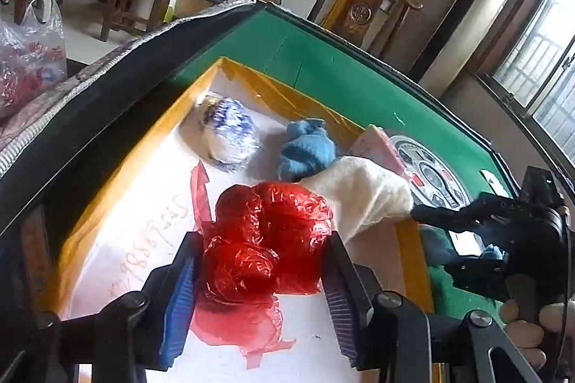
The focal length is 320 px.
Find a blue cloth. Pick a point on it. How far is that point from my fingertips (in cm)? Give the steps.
Where the fingertips would meet: pixel (260, 241), depth: about 13.1 cm
Blue cloth: pixel (309, 151), depth: about 26.3 cm
Forward = object depth - fingertip depth = 26.3 - 13.1 = 13.2 cm
Right of the fingertips: about 4.0 cm
Down from the fingertips: about -4.1 cm
Straight-line distance = sqrt(forward^2 + right^2 + down^2) = sqrt(13.2^2 + 4.0^2 + (-4.1)^2) = 14.4 cm
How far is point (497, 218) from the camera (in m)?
0.199
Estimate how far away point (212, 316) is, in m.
0.100
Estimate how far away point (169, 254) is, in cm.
18.0
